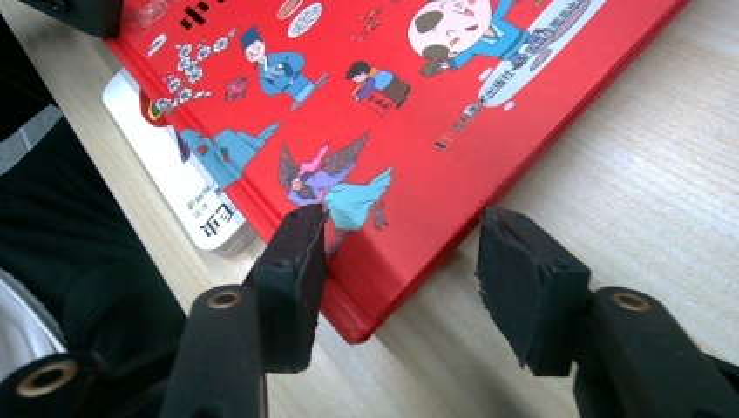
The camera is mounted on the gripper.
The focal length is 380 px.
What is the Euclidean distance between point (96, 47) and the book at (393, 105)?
22.6cm.
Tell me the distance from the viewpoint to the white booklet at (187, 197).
15.0cm.
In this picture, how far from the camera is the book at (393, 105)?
10.3cm.
